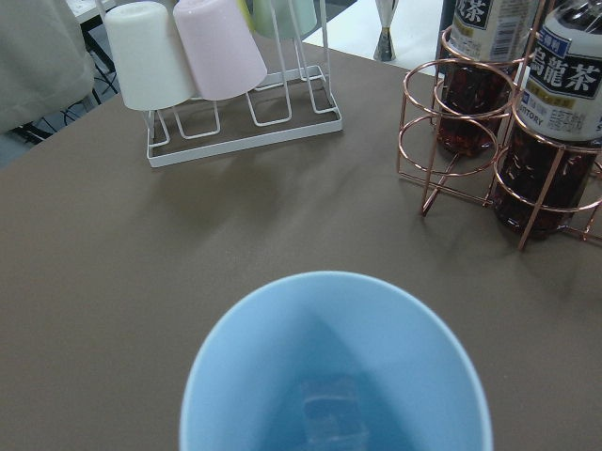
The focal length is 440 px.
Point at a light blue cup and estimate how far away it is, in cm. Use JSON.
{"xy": [312, 324], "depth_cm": 16.0}
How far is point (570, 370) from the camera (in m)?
0.31
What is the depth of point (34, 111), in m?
1.07
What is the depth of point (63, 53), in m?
1.05
